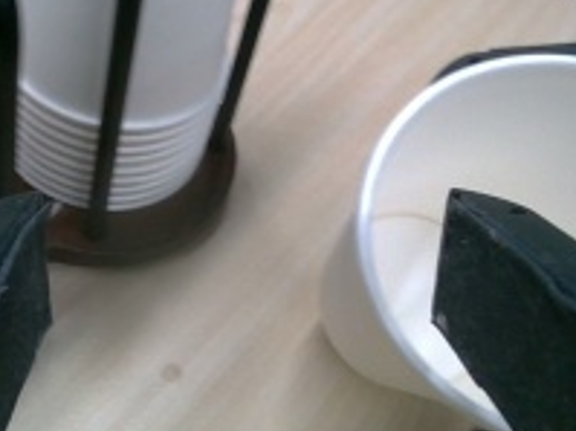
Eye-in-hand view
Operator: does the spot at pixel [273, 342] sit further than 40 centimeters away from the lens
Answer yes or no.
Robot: No
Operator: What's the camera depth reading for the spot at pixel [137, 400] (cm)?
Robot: About 19 centimeters
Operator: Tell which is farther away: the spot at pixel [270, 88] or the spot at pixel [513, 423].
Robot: The spot at pixel [270, 88]
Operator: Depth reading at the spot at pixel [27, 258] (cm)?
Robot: About 9 centimeters
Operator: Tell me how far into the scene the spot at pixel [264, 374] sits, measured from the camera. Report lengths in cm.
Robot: About 21 centimeters
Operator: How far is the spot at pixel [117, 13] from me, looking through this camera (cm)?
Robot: About 14 centimeters
